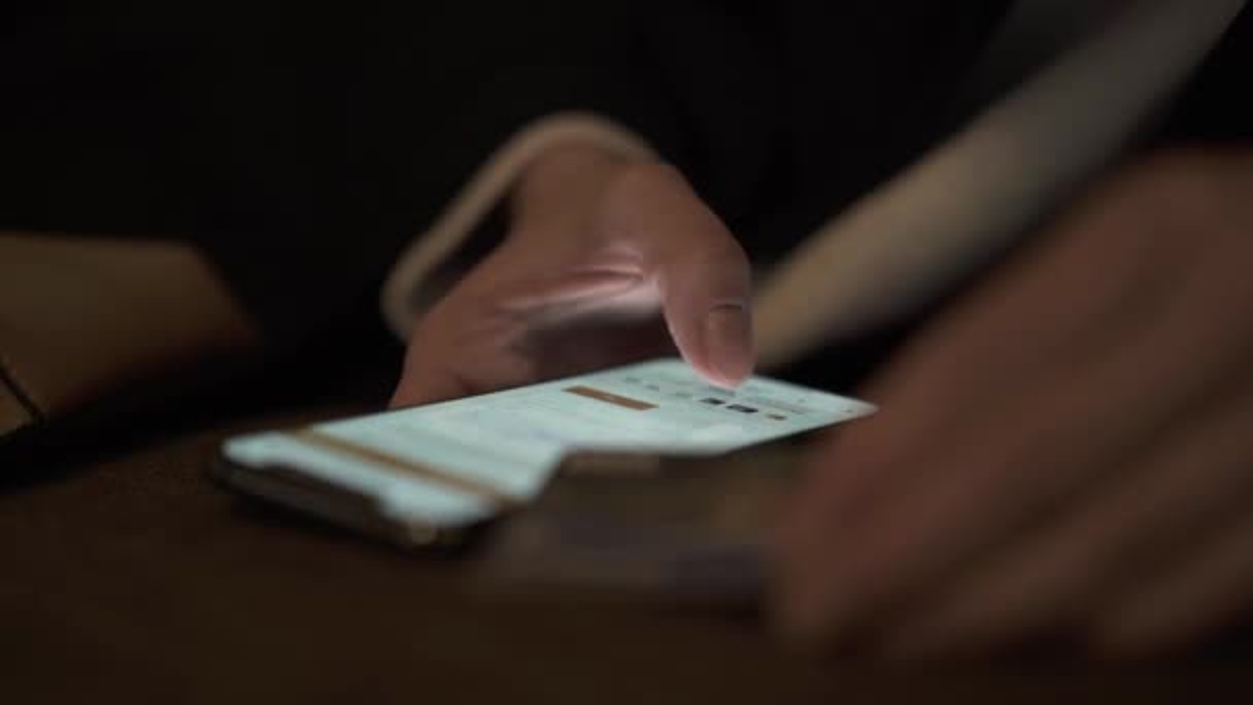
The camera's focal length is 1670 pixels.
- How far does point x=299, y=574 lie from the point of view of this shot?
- 30.2 centimeters
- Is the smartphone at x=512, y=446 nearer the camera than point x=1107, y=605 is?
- No
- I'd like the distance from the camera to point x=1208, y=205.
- 26.7 centimeters
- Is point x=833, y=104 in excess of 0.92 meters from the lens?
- No
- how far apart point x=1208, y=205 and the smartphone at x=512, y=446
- 15.1 centimeters
